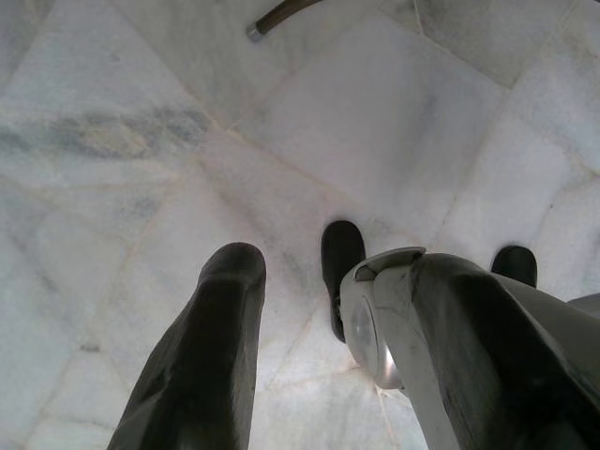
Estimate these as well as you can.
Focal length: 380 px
1. depth from camera for the point at (x=388, y=184)
Report lengths in inches. Round it. Leave out the unit.
25
2. depth from camera for the point at (x=302, y=128)
Report lengths in inches. Round it. Leave out the unit.
25
3. depth from camera for the point at (x=156, y=297)
Report lengths in inches. Round it. Leave out the unit.
25
4. depth from camera for the point at (x=33, y=58)
Report lengths in inches. Round it. Leave out the unit.
25
5. depth from camera for the point at (x=573, y=116)
Report lengths in inches. Round it. Leave out the unit.
25
6. depth from camera for the point at (x=337, y=235)
Report lengths in inches. Round it. Leave out the unit.
24
